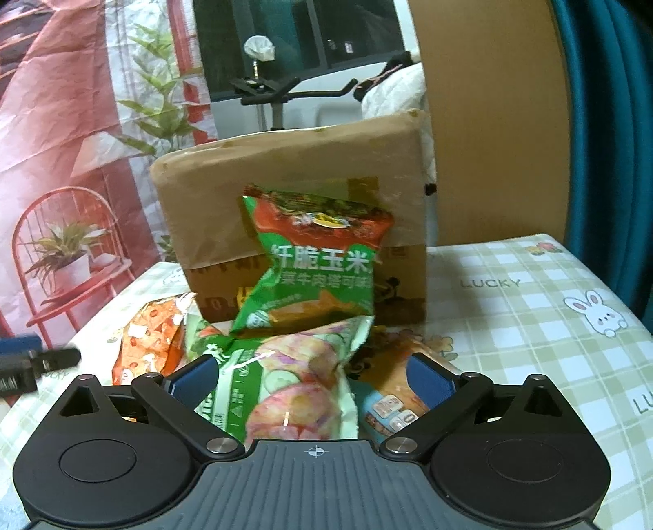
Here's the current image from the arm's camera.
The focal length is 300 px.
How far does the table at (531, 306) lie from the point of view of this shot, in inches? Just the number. 12
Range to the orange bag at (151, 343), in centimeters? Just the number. 27
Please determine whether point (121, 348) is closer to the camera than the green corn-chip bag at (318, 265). no
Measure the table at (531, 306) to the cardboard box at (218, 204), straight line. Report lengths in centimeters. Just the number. 39
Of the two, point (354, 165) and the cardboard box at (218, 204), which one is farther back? cardboard box at (218, 204)
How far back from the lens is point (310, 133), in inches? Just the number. 10
